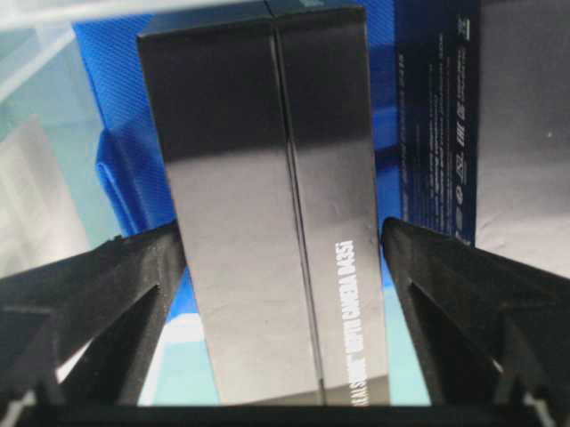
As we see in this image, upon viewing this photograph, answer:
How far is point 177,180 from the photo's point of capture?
5.05 inches

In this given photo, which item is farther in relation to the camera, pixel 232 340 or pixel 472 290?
pixel 232 340

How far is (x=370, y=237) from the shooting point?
0.458 feet

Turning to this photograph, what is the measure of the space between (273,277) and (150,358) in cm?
3.6

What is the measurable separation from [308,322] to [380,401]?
1.44 inches

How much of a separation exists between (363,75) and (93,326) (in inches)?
2.90

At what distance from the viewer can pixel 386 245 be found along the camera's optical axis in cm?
15.9

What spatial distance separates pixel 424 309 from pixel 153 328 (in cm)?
6.6

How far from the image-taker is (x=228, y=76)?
118mm

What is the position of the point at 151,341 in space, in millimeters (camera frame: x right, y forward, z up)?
(-30, 137, -32)

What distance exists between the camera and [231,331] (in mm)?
150

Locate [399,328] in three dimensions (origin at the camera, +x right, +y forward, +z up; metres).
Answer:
(0.060, 0.276, -0.058)

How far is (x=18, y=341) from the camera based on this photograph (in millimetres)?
90

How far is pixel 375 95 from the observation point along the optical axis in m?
0.211

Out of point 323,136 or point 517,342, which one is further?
point 323,136

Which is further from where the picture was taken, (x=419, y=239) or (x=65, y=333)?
(x=419, y=239)

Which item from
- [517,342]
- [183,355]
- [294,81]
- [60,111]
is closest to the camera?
[517,342]

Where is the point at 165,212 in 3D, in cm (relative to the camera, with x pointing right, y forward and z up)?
(-4.3, 22.1, -0.1)

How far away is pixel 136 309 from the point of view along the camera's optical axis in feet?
0.455

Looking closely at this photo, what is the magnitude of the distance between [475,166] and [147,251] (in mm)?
85

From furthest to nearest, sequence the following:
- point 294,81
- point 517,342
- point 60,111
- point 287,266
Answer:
point 60,111 → point 287,266 → point 294,81 → point 517,342

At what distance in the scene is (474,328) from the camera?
4.07 inches

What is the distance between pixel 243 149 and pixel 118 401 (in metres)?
0.061
